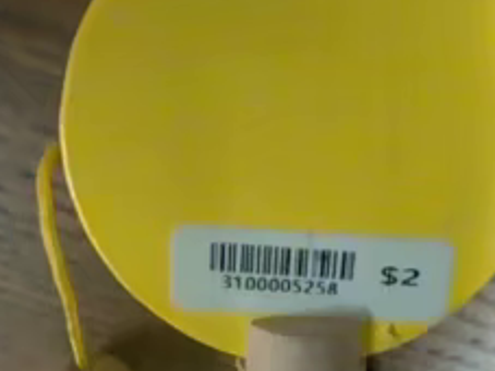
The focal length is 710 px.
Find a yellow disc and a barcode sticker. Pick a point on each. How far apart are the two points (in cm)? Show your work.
Yellow disc: at (304, 110), depth ≈ 7.5 cm
Barcode sticker: at (247, 271), depth ≈ 8.0 cm
Gap across the image ≈ 1.9 cm
Depth gap = 8.0 − 7.5 = 0.5 cm
Straight-line distance = √(gap across the image² + depth gap²) = √(1.9² + 0.5²) = 2.0 cm
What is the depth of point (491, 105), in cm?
7.3
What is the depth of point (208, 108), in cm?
7.6
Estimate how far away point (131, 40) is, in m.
0.07
